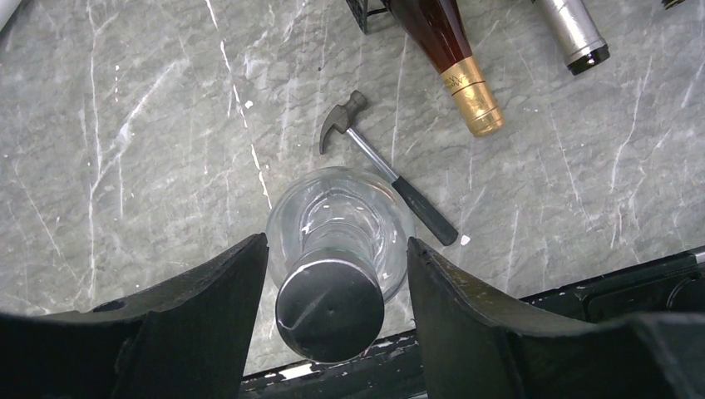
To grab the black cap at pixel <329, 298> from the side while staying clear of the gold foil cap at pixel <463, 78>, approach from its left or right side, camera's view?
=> Left.
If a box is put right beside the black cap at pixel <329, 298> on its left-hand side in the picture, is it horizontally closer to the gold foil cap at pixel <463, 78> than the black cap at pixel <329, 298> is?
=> No.
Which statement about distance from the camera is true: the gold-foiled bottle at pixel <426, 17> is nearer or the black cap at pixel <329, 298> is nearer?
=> The black cap is nearer.
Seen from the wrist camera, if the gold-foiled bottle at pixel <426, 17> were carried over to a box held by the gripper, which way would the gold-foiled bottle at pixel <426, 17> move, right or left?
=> Left.
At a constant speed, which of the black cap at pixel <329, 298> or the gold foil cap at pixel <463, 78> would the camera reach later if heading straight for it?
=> The gold foil cap.
